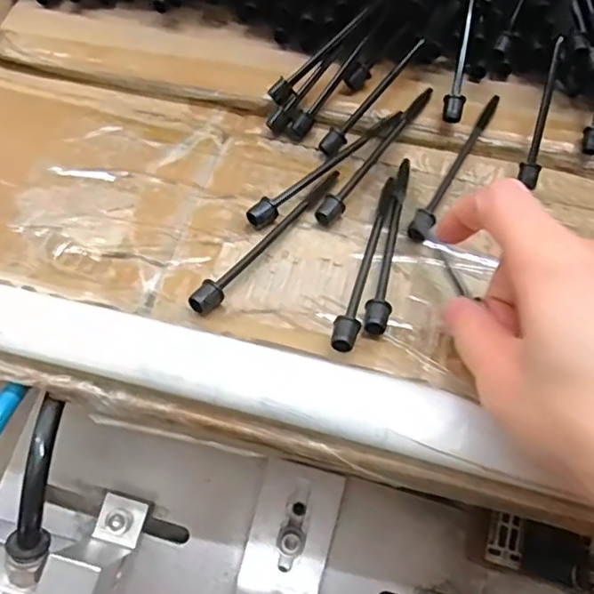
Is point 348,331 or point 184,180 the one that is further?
point 184,180

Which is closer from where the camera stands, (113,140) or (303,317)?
(303,317)

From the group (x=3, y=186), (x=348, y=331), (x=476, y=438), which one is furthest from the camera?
(x=3, y=186)

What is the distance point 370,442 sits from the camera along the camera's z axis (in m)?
0.213

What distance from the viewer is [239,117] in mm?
313

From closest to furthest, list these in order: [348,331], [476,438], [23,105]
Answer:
[476,438]
[348,331]
[23,105]

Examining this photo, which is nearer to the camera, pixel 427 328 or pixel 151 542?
pixel 427 328

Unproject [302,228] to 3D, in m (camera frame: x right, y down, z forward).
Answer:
(0.003, -0.032, 0.276)

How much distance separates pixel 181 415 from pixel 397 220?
0.130 meters

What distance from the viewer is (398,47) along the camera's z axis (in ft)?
0.996

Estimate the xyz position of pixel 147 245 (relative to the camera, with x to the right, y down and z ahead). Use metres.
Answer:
(-0.066, -0.023, 0.263)

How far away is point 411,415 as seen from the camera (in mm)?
214

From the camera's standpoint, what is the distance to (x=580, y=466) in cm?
15.6

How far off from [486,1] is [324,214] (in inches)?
6.04

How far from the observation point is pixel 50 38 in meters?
0.324

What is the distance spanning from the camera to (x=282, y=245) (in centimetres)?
27.0

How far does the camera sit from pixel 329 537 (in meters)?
0.278

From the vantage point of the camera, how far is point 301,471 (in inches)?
11.10

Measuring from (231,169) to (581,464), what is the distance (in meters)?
0.201

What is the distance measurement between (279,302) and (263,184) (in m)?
0.066

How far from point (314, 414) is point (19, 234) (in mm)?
153

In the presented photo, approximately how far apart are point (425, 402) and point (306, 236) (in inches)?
3.83

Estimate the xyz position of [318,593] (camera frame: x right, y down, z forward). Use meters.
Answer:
(0.010, 0.136, 0.274)
